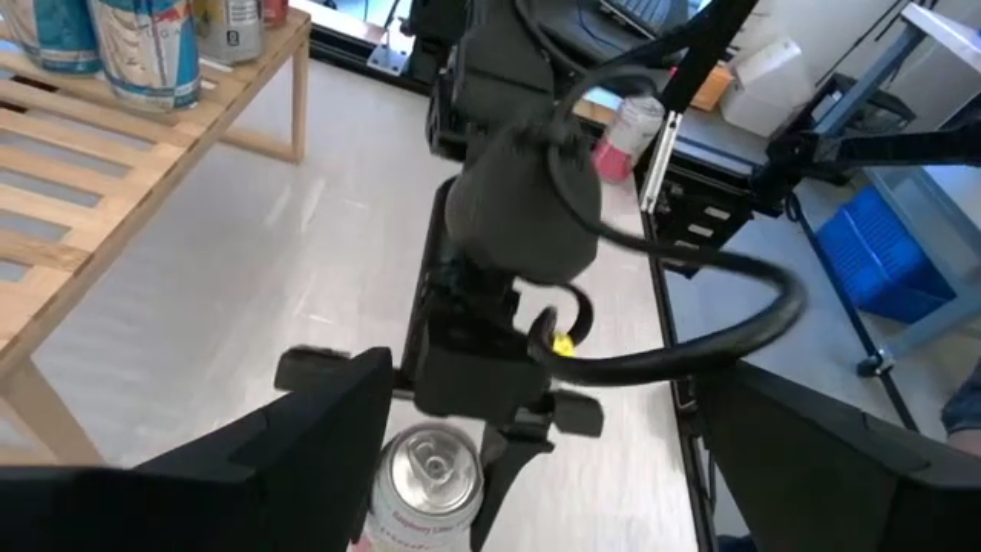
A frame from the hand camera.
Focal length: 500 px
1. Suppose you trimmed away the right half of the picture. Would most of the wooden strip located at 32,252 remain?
Yes
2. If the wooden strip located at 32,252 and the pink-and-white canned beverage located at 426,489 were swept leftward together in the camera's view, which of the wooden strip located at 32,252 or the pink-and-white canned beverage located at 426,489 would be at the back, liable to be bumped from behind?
The pink-and-white canned beverage
